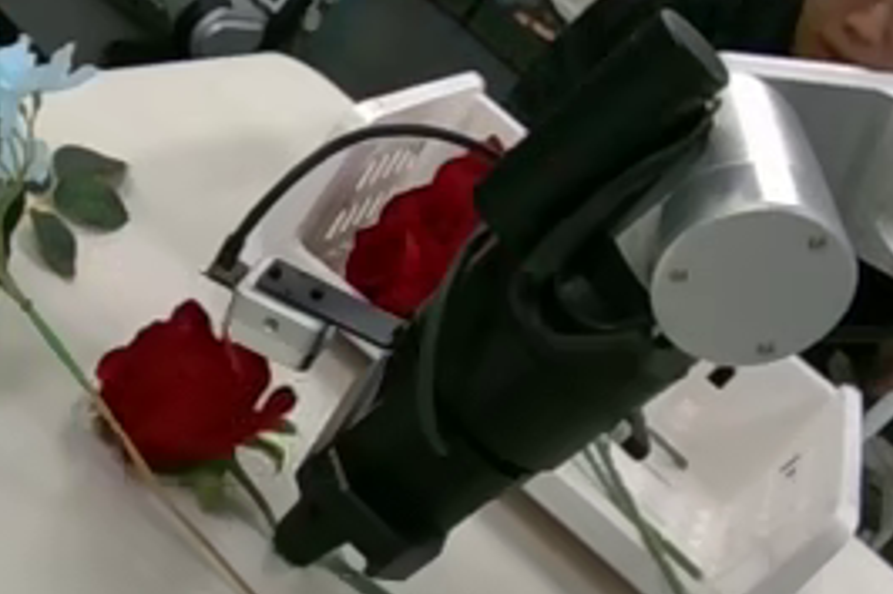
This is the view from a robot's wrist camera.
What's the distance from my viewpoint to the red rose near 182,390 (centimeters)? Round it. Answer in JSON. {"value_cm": 58}
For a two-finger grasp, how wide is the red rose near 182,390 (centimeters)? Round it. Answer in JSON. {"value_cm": 6}
